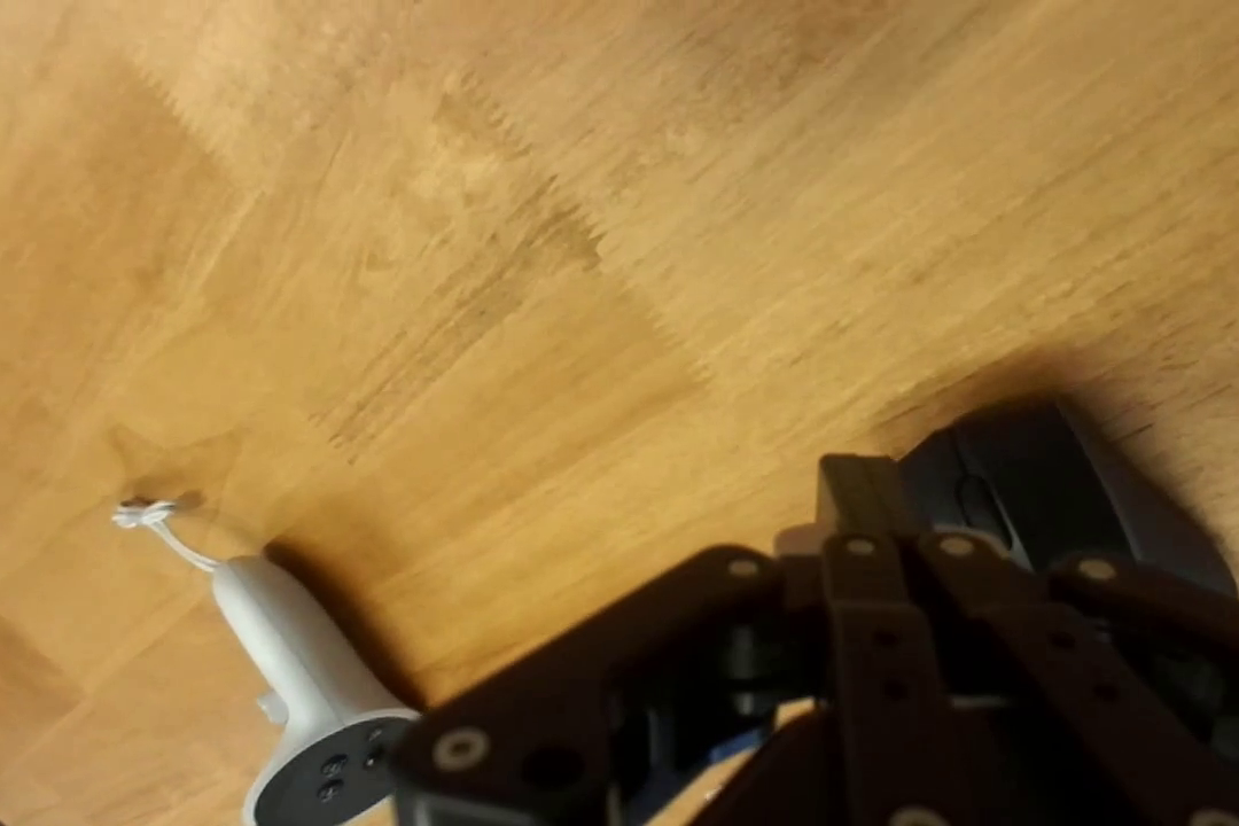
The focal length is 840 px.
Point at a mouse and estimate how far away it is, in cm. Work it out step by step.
Position in the image: (1049, 488)
Endpoints: (932, 436), (1225, 561)
Size in the image = sqrt((1225 - 932)^2 + (561 - 436)^2) = 319 px
Actual size: about 8.0 cm
Depth = focal length * actual size / size in the image = 840 * 8.0 / 319 = 21.1 cm
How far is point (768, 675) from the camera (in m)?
0.12
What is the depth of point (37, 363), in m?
0.32
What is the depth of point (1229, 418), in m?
0.20
